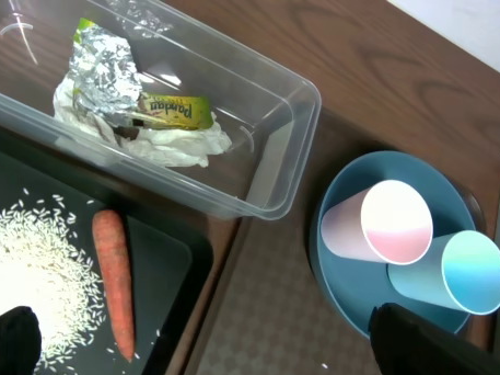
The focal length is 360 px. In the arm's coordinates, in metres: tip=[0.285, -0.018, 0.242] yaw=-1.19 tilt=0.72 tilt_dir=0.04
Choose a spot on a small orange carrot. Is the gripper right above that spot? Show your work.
Small orange carrot: at (108, 230)
Going straight down, the gripper lands at: (127, 290)
Error right in the image ~ -0.020 m
Error up in the image ~ 0.050 m
Image right, in the arm's axes = (cos(yaw), sin(yaw)) = (cos(-1.19), sin(-1.19)) = (0.372, -0.928)
Image up, in the arm's axes = (-sin(yaw), cos(yaw)) = (0.928, 0.372)
Move = error right * image right + error up * image up = -0.020 * (0.372, -0.928) + 0.050 * (0.928, 0.372) = (0.039, 0.037) m
Goal = tip + move = (0.285, -0.018) + (0.039, 0.037) = (0.324, 0.019) m
Length of the move = sqrt(0.039**2 + 0.037**2) = 0.054 m
Lined up (within 0.02 m)? 0.054 >= 0.02, so no
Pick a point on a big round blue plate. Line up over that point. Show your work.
Big round blue plate: at (355, 281)
Going straight down, the gripper lands at: (127, 290)
Error right in the image ~ 0.245 m
Error up in the image ~ 0.009 m
Image right, in the arm's axes = (cos(yaw), sin(yaw)) = (cos(-1.19), sin(-1.19)) = (0.372, -0.928)
Image up, in the arm's axes = (-sin(yaw), cos(yaw)) = (0.928, 0.372)
Move = error right * image right + error up * image up = 0.245 * (0.372, -0.928) + 0.009 * (0.928, 0.372) = (0.099, -0.224) m
Goal = tip + move = (0.285, -0.018) + (0.099, -0.224) = (0.384, -0.242) m
Length of the move = sqrt(0.099**2 + (-0.224)**2) = 0.245 m
Lined up before the move (within 0.02 m)? 0.245 >= 0.02, so no
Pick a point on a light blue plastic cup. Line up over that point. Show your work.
Light blue plastic cup: at (456, 280)
Going straight down, the gripper lands at: (127, 290)
Error right in the image ~ 0.325 m
Error up in the image ~ 0.010 m
Image right, in the arm's axes = (cos(yaw), sin(yaw)) = (cos(-1.19), sin(-1.19)) = (0.372, -0.928)
Image up, in the arm's axes = (-sin(yaw), cos(yaw)) = (0.928, 0.372)
Move = error right * image right + error up * image up = 0.325 * (0.372, -0.928) + 0.010 * (0.928, 0.372) = (0.130, -0.298) m
Goal = tip + move = (0.285, -0.018) + (0.130, -0.298) = (0.415, -0.316) m
Length of the move = sqrt(0.130**2 + (-0.298)**2) = 0.325 m
Lined up before the move (within 0.02 m)? 0.325 >= 0.02, so no
